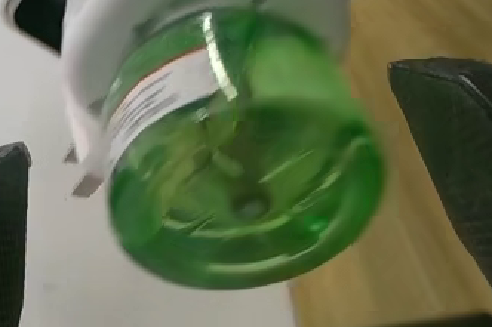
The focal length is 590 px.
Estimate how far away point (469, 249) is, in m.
0.086
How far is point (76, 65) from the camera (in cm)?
12.3
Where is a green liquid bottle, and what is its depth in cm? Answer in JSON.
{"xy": [212, 216], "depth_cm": 10.0}
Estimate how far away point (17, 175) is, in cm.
10.4
